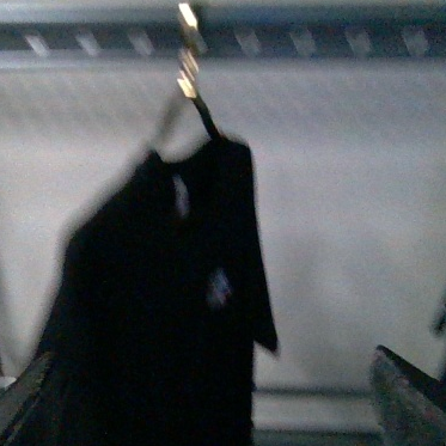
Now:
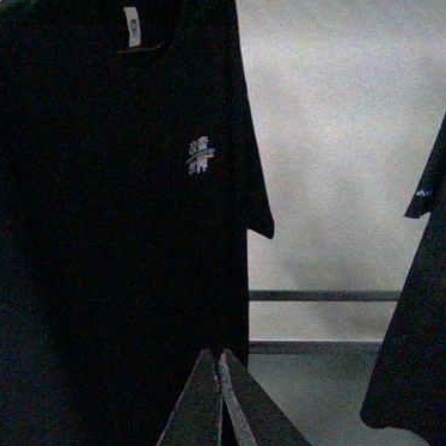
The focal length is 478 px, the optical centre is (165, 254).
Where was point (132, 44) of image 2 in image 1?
[184, 210]
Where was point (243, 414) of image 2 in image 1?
on the gripper
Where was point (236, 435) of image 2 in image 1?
on the gripper
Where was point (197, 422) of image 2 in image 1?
on the gripper
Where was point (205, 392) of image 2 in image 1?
on the gripper
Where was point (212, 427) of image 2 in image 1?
on the gripper
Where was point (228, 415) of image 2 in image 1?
on the gripper
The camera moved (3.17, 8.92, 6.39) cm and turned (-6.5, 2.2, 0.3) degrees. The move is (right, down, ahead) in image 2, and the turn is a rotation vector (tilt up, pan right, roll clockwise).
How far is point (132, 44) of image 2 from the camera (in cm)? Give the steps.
Match in image 1: (184, 210)
Lens distortion: small
With the camera's turn undone = (184, 210) rotated by (6.5, -2.2, -0.3) degrees = (165, 154)
Parallax in y = 154 - 44 = 110 px
Pixels from centre = 154 - 254 = -100 px
Depth = (focal length * move down - pixels from centre * move ahead) / parallax = (478 * 8.92 - (-100) * 6.39) / 110 = (4263.76 - (-639)) / 110 = 4902.76 / 110 = 44.6 cm
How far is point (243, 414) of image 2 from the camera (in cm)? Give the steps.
Match in image 1: it moves with the camera, so can't triangulate
Depth: about 7.8 cm
